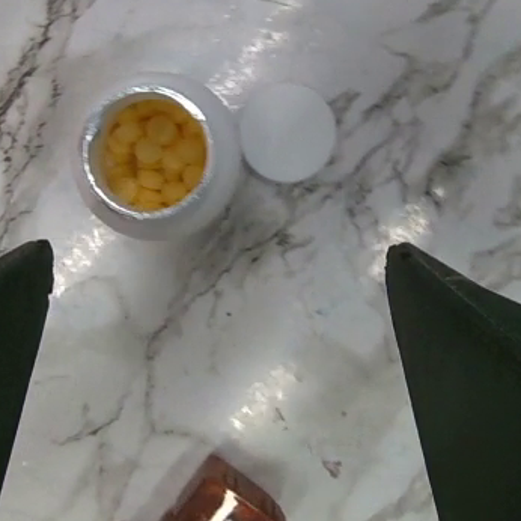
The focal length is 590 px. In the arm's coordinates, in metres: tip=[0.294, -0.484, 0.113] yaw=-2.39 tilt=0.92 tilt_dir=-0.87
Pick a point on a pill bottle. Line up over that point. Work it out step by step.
Pill bottle: pixel (143, 179)
Going straight down, the gripper lands at: (212, 236)
Gap right in the image ~ -0.020 m
Gap up in the image ~ 0.018 m
Image right, in the arm's axes = (cos(yaw), sin(yaw)) = (cos(-2.39), sin(-2.39)) = (-0.731, -0.683)
Image up, in the arm's axes = (-sin(yaw), cos(yaw)) = (0.683, -0.731)
Move = gap right * image right + gap up * image up = -0.020 * (-0.731, -0.683) + 0.018 * (0.683, -0.731) = (0.027, 0.001) m
Target = tip + move = (0.294, -0.484) + (0.027, 0.001) = (0.321, -0.483) m
Length of the move = sqrt(0.027**2 + 0.001**2) = 0.027 m
Already lined up (within 0.02 m)? 0.027 >= 0.02, so no
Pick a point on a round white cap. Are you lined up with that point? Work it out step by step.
Round white cap: pixel (288, 125)
Going straight down, the gripper lands at: (212, 236)
Gap right in the image ~ 0.030 m
Gap up in the image ~ 0.044 m
Image right, in the arm's axes = (cos(yaw), sin(yaw)) = (cos(-2.39), sin(-2.39)) = (-0.731, -0.683)
Image up, in the arm's axes = (-sin(yaw), cos(yaw)) = (0.683, -0.731)
Move = gap right * image right + gap up * image up = 0.030 * (-0.731, -0.683) + 0.044 * (0.683, -0.731) = (0.008, -0.053) m
Target = tip + move = (0.294, -0.484) + (0.008, -0.053) = (0.302, -0.537) m
Length of the move = sqrt(0.008**2 + (-0.053)**2) = 0.054 m
Lined up (within 0.02 m)? 0.054 >= 0.02, so no
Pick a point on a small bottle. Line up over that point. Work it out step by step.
Small bottle: pixel (220, 502)
Going straight down, the gripper lands at: (212, 236)
Gap right in the image ~ 0.003 m
Gap up in the image ~ -0.096 m
Image right, in the arm's axes = (cos(yaw), sin(yaw)) = (cos(-2.39), sin(-2.39)) = (-0.731, -0.683)
Image up, in the arm's axes = (-sin(yaw), cos(yaw)) = (0.683, -0.731)
Move = gap right * image right + gap up * image up = 0.003 * (-0.731, -0.683) + (-0.096) * (0.683, -0.731) = (-0.068, 0.068) m
Target = tip + move = (0.294, -0.484) + (-0.068, 0.068) = (0.226, -0.416) m
Length of the move = sqrt((-0.068)**2 + 0.068**2) = 0.096 m
Already lined up (within 0.02 m)? 0.096 >= 0.02, so no
